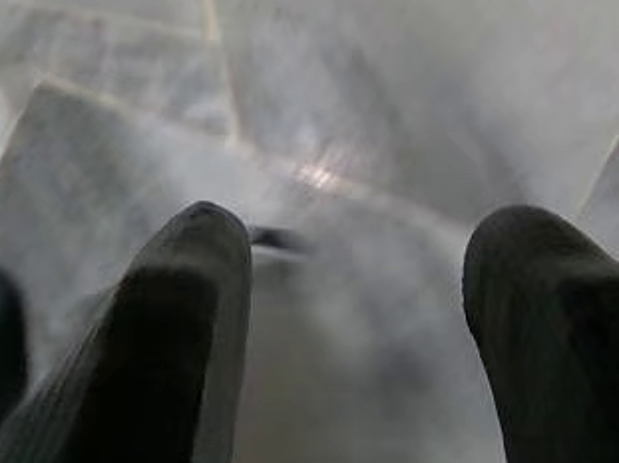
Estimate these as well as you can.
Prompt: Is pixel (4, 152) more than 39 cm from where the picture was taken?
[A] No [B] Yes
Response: B

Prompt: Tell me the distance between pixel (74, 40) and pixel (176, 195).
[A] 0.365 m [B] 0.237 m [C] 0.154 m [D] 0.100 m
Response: C

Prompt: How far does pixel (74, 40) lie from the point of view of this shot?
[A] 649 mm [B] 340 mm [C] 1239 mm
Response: A

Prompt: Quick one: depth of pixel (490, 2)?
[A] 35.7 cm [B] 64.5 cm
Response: B

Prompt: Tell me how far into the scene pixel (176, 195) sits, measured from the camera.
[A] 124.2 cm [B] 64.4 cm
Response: B

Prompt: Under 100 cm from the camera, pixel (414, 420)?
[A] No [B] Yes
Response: B

